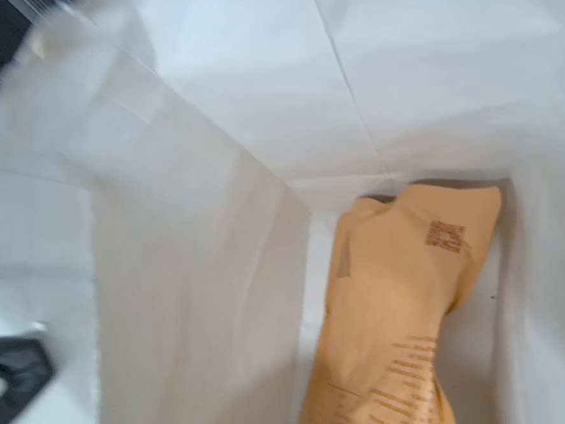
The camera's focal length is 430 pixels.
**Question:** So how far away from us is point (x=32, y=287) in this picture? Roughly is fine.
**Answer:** It's 6 in away.

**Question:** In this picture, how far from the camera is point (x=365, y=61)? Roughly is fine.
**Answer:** Looks like 6 in.

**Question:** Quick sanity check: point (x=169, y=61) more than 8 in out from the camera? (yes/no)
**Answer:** no

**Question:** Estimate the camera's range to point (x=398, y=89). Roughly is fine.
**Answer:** That's 6 in.

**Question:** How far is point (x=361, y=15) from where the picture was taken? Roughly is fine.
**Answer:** It's roughly 5 in from the lens.

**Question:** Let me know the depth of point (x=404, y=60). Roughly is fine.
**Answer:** Point (x=404, y=60) sits about 6 in away.

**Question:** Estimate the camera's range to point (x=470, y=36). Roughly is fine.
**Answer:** About 5 in from the camera.

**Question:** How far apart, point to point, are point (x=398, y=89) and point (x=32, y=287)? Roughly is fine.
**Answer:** roughly 6 in

